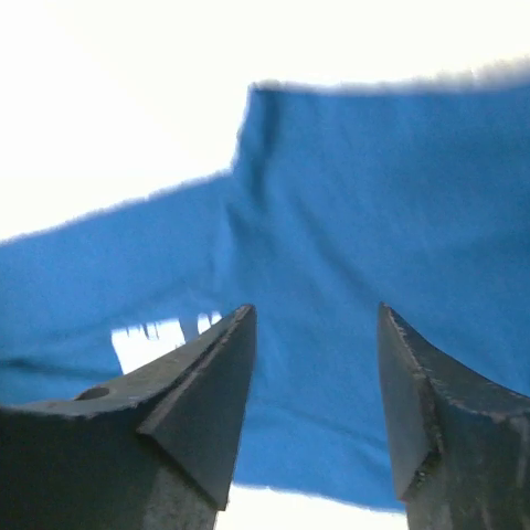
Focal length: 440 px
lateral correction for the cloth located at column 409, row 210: right
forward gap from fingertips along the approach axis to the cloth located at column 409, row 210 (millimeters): 78
